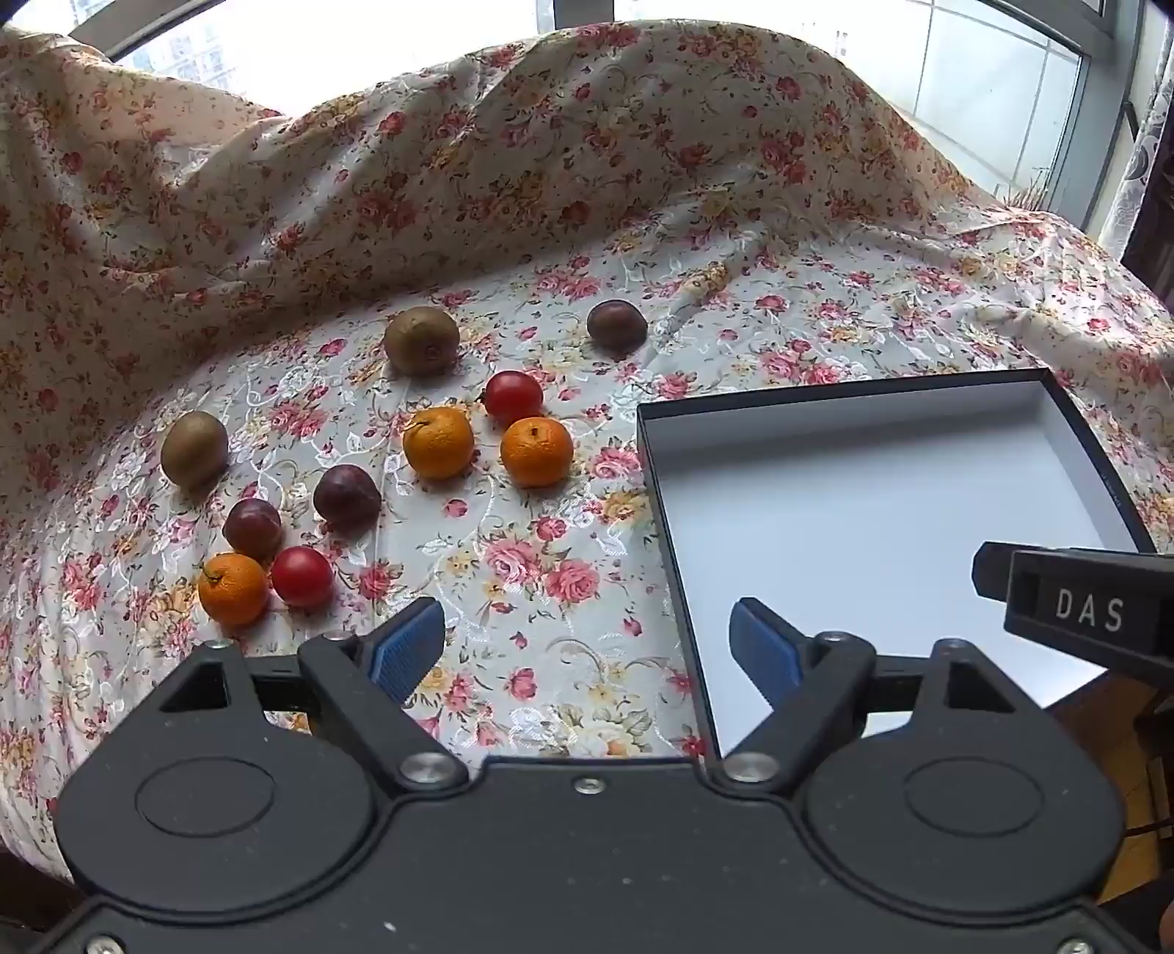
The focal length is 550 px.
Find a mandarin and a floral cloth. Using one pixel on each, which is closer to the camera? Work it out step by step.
Mandarin: pixel (536, 445), depth ~ 29.6 cm
Floral cloth: pixel (205, 249), depth ~ 37.9 cm
Compare the depths: 29.6 < 37.9
Closer: mandarin
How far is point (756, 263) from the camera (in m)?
0.45
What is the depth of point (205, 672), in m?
0.07
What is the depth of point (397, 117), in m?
0.37
